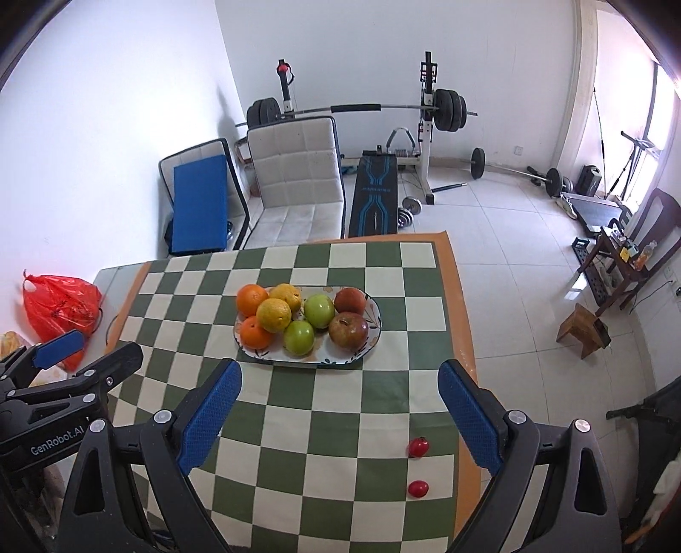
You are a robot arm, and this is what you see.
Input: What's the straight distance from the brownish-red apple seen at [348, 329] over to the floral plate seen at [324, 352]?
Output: 7.0 cm
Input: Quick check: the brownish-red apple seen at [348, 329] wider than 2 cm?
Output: yes
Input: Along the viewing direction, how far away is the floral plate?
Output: 43.6 cm
